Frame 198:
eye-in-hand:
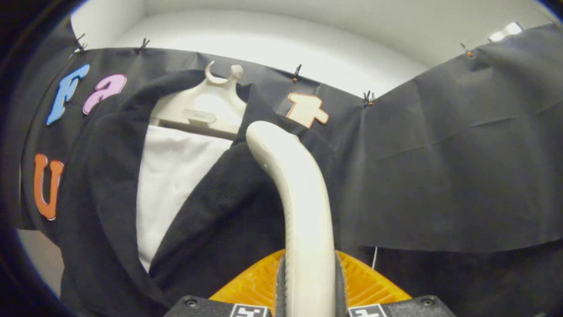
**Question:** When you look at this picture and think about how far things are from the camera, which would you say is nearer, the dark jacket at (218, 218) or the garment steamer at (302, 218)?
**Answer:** The garment steamer.

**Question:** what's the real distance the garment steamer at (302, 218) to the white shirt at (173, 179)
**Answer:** About 147 millimetres.

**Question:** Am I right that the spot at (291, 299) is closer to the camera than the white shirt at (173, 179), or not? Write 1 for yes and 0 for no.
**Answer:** 1

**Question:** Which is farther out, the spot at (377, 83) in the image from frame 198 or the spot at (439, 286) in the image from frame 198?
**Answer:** The spot at (377, 83) in the image from frame 198.

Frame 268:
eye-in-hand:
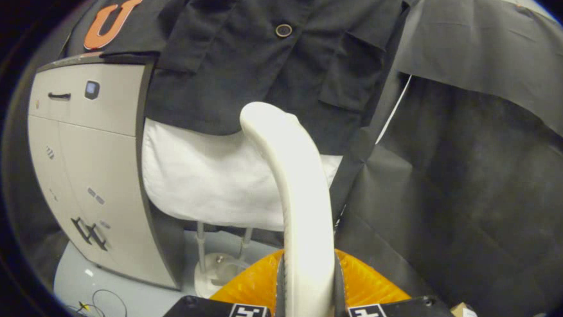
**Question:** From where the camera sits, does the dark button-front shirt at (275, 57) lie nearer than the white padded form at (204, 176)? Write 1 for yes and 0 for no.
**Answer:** 1

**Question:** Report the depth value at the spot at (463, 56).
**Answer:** About 413 millimetres.

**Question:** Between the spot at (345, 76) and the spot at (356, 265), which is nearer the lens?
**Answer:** The spot at (356, 265).

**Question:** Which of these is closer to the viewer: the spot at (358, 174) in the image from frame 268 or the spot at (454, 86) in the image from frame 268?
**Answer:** The spot at (454, 86) in the image from frame 268.

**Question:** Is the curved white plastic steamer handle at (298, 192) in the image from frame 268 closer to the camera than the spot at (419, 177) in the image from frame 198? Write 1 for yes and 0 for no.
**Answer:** 1

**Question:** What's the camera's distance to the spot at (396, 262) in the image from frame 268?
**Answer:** About 662 millimetres.

